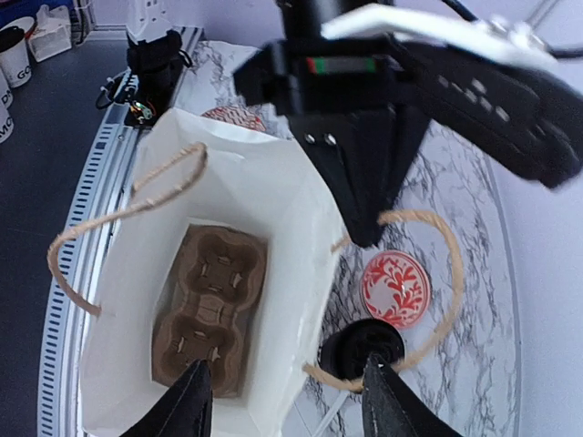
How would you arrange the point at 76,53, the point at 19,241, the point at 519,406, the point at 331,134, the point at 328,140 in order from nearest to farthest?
1. the point at 331,134
2. the point at 328,140
3. the point at 19,241
4. the point at 519,406
5. the point at 76,53

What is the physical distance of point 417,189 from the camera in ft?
1.851

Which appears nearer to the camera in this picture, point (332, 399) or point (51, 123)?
point (332, 399)

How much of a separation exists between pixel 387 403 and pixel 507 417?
25.01 inches

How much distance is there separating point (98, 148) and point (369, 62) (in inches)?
20.02

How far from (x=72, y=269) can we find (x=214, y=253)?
22.2cm

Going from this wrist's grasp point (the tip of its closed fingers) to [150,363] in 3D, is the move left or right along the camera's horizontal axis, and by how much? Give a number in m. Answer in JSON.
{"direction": "left", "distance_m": 0.162}

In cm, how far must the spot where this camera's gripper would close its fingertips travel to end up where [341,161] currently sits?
10.8

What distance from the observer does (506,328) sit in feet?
1.603

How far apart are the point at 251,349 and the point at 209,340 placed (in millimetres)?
54

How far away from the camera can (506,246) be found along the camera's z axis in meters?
0.565

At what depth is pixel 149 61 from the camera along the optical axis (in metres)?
0.421

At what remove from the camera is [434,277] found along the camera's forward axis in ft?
1.636

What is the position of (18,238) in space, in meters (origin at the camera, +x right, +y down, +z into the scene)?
(-0.428, 0.036, 0.380)

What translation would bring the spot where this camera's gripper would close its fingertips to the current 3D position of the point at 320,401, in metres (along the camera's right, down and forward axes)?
(0.049, 0.208, 0.293)

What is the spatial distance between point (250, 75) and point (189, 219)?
320 mm

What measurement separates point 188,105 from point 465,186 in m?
0.587

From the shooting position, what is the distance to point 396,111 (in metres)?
0.121

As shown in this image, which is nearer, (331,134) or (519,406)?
(331,134)

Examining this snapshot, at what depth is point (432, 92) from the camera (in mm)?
77

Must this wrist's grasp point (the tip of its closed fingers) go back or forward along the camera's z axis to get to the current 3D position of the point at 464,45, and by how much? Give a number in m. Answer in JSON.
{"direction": "back", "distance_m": 0.031}

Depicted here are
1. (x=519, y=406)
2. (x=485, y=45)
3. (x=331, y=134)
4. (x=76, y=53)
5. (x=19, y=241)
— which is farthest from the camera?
(x=76, y=53)

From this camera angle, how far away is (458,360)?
1.465ft

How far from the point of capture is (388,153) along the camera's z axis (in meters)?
0.127

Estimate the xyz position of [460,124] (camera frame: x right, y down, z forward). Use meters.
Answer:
(0.048, -0.025, 0.073)

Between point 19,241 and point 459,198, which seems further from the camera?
point 459,198

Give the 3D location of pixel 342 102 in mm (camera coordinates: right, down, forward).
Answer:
(21, -41, 106)
